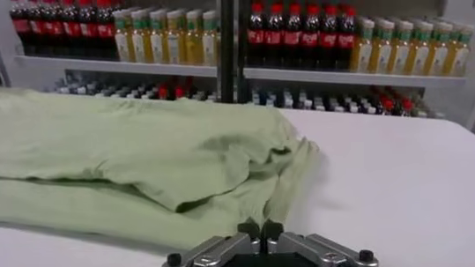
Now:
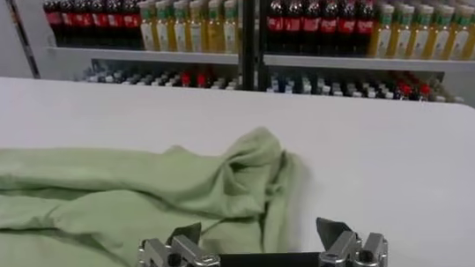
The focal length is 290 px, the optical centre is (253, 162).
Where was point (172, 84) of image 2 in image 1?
[148, 96]
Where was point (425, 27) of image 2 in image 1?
[405, 43]
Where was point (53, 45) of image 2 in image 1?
[21, 54]
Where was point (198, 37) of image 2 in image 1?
[176, 49]
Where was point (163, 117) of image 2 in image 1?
[116, 132]
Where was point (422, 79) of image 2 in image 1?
[404, 95]
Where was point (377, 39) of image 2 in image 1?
[358, 53]
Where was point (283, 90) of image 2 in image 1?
[264, 103]
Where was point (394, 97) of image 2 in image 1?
[376, 112]
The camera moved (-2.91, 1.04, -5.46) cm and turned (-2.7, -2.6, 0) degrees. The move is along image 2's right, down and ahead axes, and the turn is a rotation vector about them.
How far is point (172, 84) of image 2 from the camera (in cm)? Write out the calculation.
Same point in image 1: (148, 96)
Lens distortion: small
With the camera's turn undone = (148, 96) rotated by (2.7, 2.6, 0) degrees = (162, 83)
Disparity in x = 162 - 172 = -10 px
Pixels from centre = 162 - 253 = -91 px
Depth = (focal length * move right - pixels from centre * move ahead) / disparity = (290 * (-2.91) - (-91) * (-5.46)) / (-10) = (-843.9 - 496.86) / (-10) = -1340.76 / (-10) = 134.1 cm
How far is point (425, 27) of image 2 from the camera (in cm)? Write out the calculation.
Same point in image 1: (405, 43)
Lens distortion: small
With the camera's turn undone = (405, 43) rotated by (2.7, 2.6, 0) degrees = (426, 23)
Disparity in y = 23 - 27 = -4 px, too small to triangulate
Depth by eye ~ 110.5 cm
